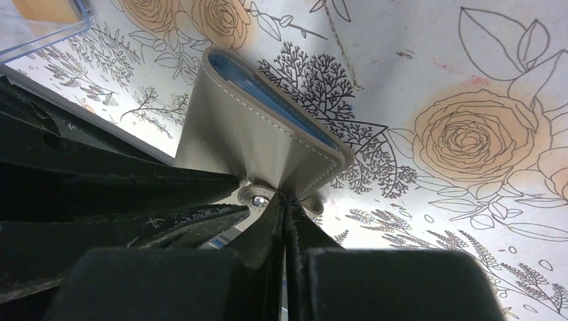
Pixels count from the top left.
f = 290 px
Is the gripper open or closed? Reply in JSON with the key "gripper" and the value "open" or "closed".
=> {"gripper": "closed"}
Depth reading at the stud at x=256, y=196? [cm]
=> 14.9 centimetres
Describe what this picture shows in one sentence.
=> Black gripper fingers are at a folded grey-beige wallet-like item with stitched edges and a metal snap, on a white surface printed with orange roses and dark leafy sprigs.
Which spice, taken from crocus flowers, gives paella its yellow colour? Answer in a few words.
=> Saffron
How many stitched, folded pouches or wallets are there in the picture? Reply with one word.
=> One
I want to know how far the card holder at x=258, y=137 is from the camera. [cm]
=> 13.0 centimetres
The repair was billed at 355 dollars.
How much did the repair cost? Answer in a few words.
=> 355 dollars
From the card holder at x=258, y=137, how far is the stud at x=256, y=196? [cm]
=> 3.5 centimetres
